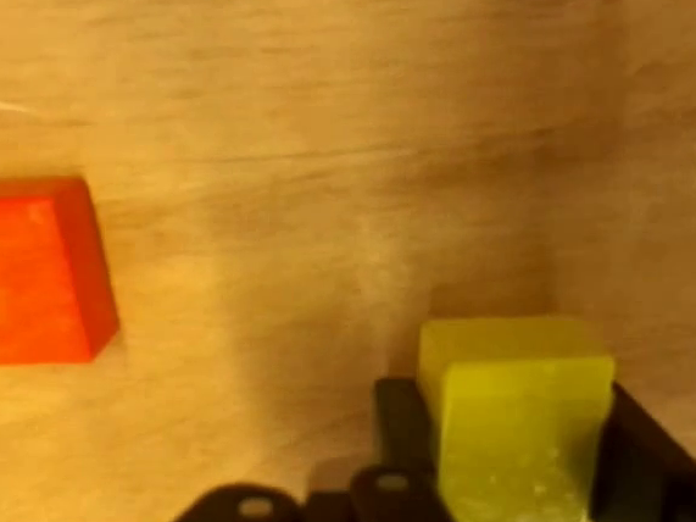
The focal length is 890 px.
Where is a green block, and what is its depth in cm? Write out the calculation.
Position in the image: (511, 372)
Edge pixels: (435, 434), (599, 434)
Apparent span = 599 − 435 = 164 px
Actual span ≈ 2.8 cm
Distance from the camera = focal length × actual span / apparent span = 890 × 2.8 / 164 = 15.2 cm
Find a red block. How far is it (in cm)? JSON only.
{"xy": [7, 232], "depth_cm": 16.1}
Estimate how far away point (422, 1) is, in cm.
15.8
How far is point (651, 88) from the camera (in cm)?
15.9
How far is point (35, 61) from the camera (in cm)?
17.1
